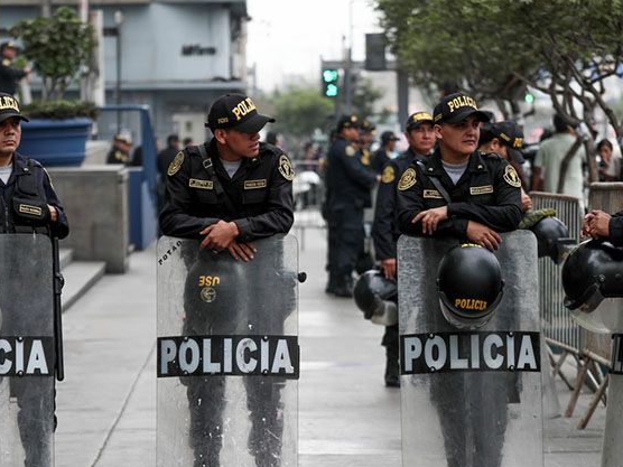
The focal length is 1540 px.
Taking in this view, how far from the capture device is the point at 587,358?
9880 mm

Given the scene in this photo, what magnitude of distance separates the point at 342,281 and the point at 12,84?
5070mm

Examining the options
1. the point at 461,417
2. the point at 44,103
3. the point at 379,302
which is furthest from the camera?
the point at 44,103

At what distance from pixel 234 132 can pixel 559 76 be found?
33.0ft

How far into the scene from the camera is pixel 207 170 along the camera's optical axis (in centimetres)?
686

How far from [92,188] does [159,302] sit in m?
12.3

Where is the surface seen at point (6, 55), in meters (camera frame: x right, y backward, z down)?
(-3.87, -19.61, -2.26)

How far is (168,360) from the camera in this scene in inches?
260

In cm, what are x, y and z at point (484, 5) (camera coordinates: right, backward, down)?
(159, -1415, -210)

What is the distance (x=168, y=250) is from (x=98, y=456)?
2552 mm

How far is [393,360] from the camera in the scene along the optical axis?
37.0 feet

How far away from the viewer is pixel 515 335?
6.53m

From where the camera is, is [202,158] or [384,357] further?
[384,357]

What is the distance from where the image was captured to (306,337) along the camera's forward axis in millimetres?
14269

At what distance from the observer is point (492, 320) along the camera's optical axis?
21.4 feet

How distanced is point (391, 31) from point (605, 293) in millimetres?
21845

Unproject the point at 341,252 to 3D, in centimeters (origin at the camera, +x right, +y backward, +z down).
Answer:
(34, -1756, 22)

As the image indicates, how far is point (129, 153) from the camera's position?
80.0 ft

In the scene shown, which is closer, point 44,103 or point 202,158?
point 202,158

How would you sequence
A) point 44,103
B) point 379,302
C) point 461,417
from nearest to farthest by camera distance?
1. point 461,417
2. point 379,302
3. point 44,103

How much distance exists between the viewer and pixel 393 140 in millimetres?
18236

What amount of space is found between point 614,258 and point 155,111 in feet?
191

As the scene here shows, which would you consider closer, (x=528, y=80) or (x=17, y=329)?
(x=17, y=329)
